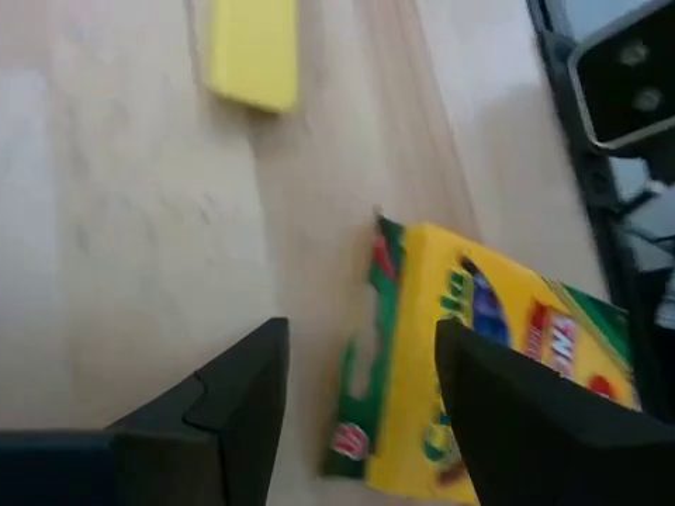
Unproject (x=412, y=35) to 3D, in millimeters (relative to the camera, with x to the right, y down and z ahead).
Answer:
(26, -75, 158)

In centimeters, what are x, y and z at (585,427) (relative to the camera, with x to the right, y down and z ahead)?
(3.2, 2.3, 5.9)

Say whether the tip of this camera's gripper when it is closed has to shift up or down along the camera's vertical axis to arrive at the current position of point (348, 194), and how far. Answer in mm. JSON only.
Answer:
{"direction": "up", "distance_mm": 37}

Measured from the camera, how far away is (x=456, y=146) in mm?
157

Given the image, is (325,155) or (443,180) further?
(443,180)

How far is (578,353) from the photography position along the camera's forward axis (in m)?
0.144

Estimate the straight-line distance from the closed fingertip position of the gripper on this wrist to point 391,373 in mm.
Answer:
12

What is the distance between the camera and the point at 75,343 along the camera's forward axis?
87mm

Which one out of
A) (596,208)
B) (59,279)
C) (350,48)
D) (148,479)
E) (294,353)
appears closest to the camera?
(148,479)

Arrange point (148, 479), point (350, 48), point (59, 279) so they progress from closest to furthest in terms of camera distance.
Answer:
1. point (148, 479)
2. point (59, 279)
3. point (350, 48)

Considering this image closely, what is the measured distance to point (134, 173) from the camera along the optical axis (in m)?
0.101

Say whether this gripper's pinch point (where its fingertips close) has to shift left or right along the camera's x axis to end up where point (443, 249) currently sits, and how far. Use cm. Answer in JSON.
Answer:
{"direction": "right", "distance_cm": 2.2}

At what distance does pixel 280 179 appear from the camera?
12.0 centimetres

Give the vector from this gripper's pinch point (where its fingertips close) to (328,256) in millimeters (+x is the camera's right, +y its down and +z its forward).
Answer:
(-8, -19, 12)

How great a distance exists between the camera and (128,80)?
10.5 cm

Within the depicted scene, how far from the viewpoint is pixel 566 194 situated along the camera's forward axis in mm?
184

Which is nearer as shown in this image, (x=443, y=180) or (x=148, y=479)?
(x=148, y=479)

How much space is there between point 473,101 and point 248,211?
0.100 m

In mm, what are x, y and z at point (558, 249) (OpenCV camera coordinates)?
(83, -1, 174)

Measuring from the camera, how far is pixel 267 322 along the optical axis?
10.3 cm

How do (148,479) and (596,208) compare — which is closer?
(148,479)

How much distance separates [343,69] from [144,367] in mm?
101

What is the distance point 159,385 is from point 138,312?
0.016m

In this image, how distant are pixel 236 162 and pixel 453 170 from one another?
0.075 metres

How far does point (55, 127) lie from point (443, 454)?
0.375 feet

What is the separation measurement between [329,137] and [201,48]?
0.134 feet

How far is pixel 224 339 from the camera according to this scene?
10.2 centimetres
